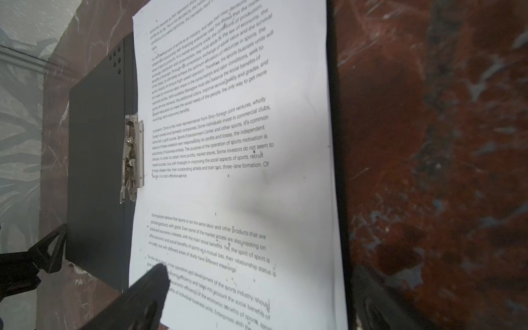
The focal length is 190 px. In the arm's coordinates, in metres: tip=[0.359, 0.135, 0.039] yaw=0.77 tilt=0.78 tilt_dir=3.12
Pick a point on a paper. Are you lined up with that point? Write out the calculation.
Paper: pixel (235, 218)
Where the gripper would land if it went straight down: (279, 254)
Error right in the picture: about -0.034 m
Error up in the picture: about 0.018 m
Picture right, in the arm's axes = (cos(yaw), sin(yaw)) = (cos(0.77), sin(0.77)) = (0.718, 0.696)
Picture up, in the arm's axes = (-sin(yaw), cos(yaw)) = (-0.696, 0.718)
Move = error right * picture right + error up * picture up = -0.034 * (0.718, 0.696) + 0.018 * (-0.696, 0.718) = (-0.037, -0.011) m
Target = tip + move = (0.359, 0.135) + (-0.037, -0.011) = (0.322, 0.124) m
Distance to move = sqrt((-0.037)^2 + (-0.011)^2) = 0.039 m
Lined up (within 0.02 m)? 0.039 >= 0.02, so no
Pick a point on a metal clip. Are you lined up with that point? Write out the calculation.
Metal clip: pixel (132, 179)
Where the gripper would land if it went straight down: (279, 254)
Error right in the picture: about -0.186 m
Error up in the picture: about 0.045 m
Picture right, in the arm's axes = (cos(yaw), sin(yaw)) = (cos(0.77), sin(0.77)) = (0.718, 0.696)
Picture up, in the arm's axes = (-sin(yaw), cos(yaw)) = (-0.696, 0.718)
Move = error right * picture right + error up * picture up = -0.186 * (0.718, 0.696) + 0.045 * (-0.696, 0.718) = (-0.165, -0.097) m
Target = tip + move = (0.359, 0.135) + (-0.165, -0.097) = (0.194, 0.038) m
Distance to move = sqrt((-0.165)^2 + (-0.097)^2) = 0.191 m
Lined up (within 0.02 m)? 0.191 >= 0.02, so no
